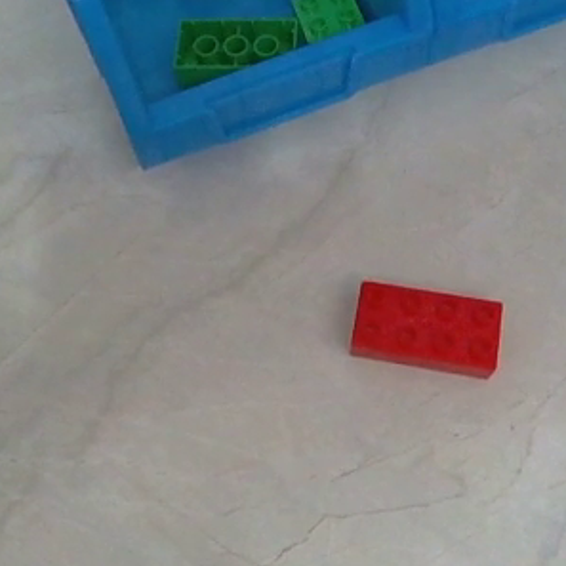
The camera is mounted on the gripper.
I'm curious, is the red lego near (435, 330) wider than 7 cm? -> No
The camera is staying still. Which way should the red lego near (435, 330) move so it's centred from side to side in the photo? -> left
